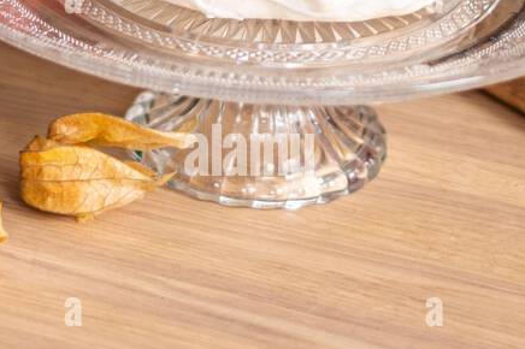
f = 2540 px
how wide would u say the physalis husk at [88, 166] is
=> 2.8 centimetres
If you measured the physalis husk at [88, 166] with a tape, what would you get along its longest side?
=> 5.1 centimetres
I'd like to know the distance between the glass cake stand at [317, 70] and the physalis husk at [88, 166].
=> 7.2 centimetres
